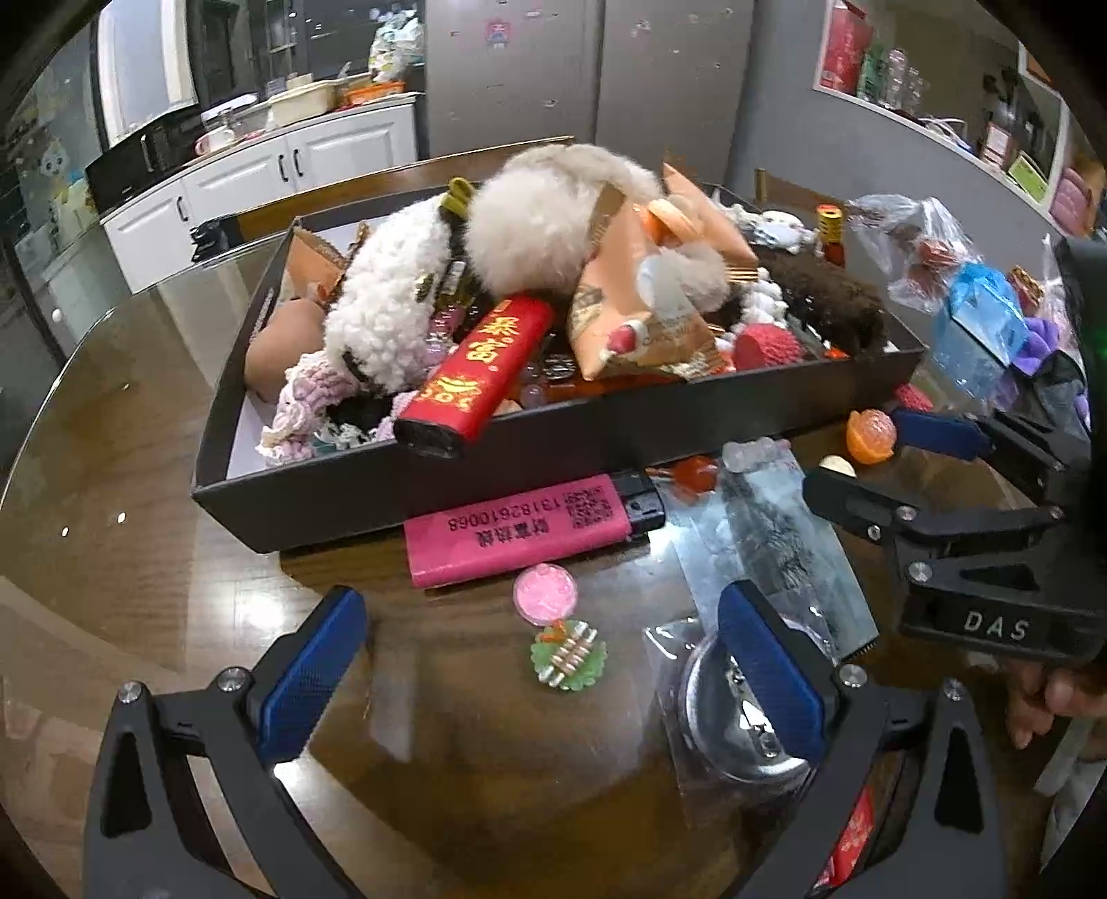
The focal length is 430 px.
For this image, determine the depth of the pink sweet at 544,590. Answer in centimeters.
The camera is 11.8 cm from the pink sweet at 544,590.
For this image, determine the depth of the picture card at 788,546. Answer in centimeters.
The camera is 13.5 cm from the picture card at 788,546.
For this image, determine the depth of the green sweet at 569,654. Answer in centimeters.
The camera is 10.4 cm from the green sweet at 569,654.
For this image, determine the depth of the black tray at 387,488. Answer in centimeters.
The camera is 11.1 cm from the black tray at 387,488.
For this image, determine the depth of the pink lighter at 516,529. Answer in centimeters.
The camera is 12.3 cm from the pink lighter at 516,529.
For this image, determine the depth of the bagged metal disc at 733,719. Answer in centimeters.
The camera is 9.4 cm from the bagged metal disc at 733,719.
